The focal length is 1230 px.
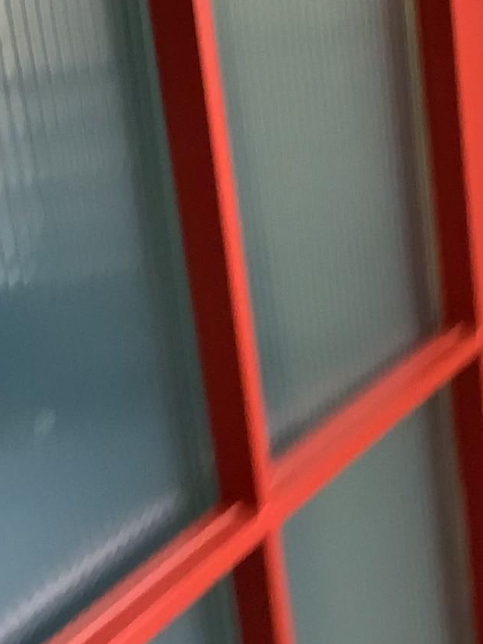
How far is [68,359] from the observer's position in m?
0.78

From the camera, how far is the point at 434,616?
1349mm

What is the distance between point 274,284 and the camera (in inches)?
52.9

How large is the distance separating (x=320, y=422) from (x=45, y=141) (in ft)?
1.24

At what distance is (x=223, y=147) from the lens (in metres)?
0.84

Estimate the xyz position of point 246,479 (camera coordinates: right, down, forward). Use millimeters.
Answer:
(3, 110, 871)

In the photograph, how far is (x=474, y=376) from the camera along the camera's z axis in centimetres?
121

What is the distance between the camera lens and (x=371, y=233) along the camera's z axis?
4.63 ft

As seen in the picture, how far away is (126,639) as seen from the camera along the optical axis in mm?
755

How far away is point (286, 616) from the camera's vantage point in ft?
3.09

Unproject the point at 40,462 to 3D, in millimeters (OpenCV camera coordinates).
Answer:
(-124, 86, 756)

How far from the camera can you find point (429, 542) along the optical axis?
133cm

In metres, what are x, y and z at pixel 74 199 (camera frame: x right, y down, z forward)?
(-0.11, -0.08, 0.78)
